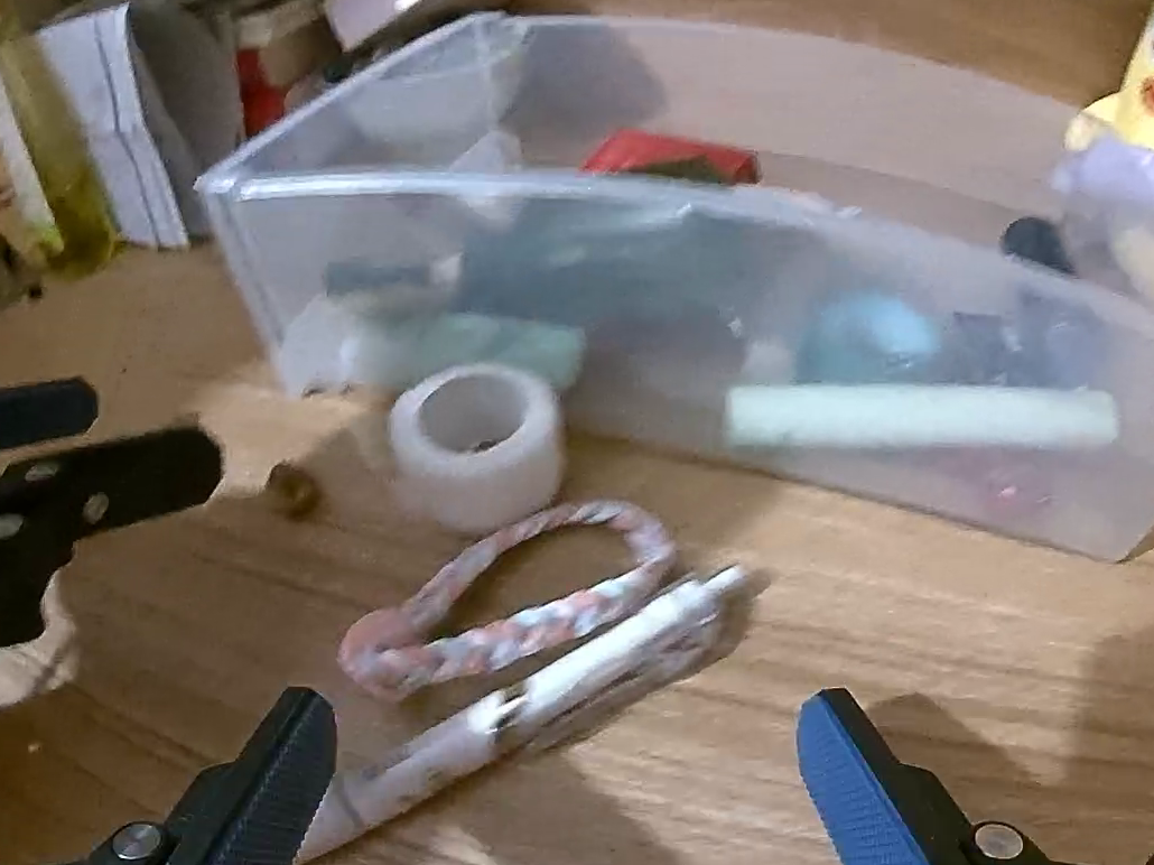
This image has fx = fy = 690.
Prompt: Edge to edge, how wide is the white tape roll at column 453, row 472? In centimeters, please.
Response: My estimate is 3.8 cm.

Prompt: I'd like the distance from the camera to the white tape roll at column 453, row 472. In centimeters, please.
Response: 14.8 cm, roughly.

